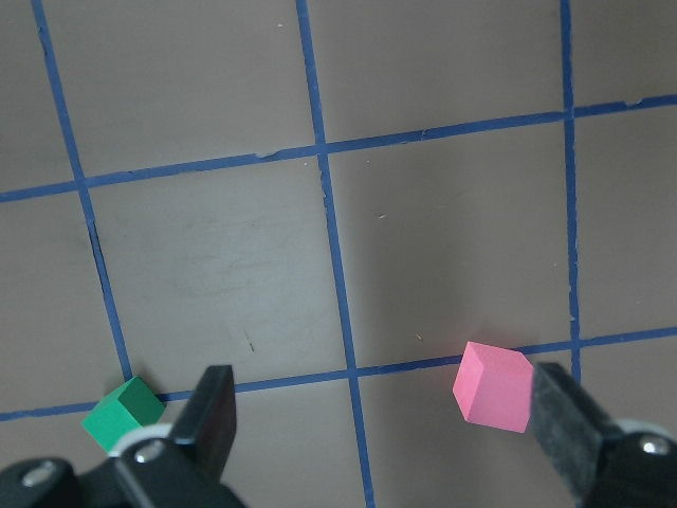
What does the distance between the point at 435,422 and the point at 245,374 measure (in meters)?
0.211

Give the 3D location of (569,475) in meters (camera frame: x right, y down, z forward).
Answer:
(0.053, 0.053, 0.118)

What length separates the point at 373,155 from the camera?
47.4 centimetres

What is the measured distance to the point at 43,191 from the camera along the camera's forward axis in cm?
47.9

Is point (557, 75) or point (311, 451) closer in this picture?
point (557, 75)

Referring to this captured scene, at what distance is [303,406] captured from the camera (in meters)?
0.533

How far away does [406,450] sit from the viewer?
1.789ft

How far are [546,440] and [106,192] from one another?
464 millimetres

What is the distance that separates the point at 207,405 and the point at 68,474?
0.032 metres

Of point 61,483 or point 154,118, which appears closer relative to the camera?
point 61,483

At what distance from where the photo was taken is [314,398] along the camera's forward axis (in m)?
0.531

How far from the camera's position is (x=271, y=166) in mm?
476

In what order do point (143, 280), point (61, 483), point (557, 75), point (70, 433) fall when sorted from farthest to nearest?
point (70, 433)
point (143, 280)
point (557, 75)
point (61, 483)

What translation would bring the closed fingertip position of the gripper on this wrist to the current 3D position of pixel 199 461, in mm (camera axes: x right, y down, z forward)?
(-45, 8, -49)

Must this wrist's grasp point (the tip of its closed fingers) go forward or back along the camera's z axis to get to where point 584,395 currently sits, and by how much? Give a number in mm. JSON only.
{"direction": "back", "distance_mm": 38}

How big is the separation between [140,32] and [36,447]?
451 mm

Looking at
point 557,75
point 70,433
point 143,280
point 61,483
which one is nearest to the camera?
point 61,483

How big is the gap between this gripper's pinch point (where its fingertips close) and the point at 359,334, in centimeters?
35.9

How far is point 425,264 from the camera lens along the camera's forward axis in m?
0.499

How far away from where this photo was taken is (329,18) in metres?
0.447

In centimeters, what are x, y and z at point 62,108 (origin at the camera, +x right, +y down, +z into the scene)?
(-26.6, -13.5, 46.2)

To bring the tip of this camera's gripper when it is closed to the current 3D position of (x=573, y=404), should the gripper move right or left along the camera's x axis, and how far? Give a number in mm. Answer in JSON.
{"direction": "right", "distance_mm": 42}

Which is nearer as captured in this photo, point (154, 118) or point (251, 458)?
point (154, 118)

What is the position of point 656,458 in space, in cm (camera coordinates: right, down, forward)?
(5.8, 3.9, 9.3)

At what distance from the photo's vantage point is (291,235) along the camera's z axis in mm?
491

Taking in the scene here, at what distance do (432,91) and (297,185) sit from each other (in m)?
0.154

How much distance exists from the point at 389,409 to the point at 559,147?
12.51 inches
